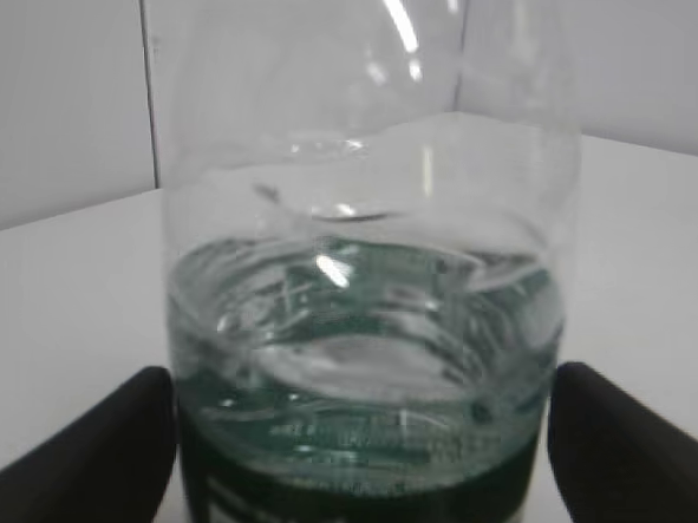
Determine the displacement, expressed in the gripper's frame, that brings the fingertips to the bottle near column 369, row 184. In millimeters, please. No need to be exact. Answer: Right 9 mm / down 41 mm / forward 309 mm.
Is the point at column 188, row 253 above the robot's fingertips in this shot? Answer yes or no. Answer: Yes.
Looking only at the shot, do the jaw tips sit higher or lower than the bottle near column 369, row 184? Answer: Lower.
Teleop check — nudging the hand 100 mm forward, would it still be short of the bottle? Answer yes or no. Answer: Yes.
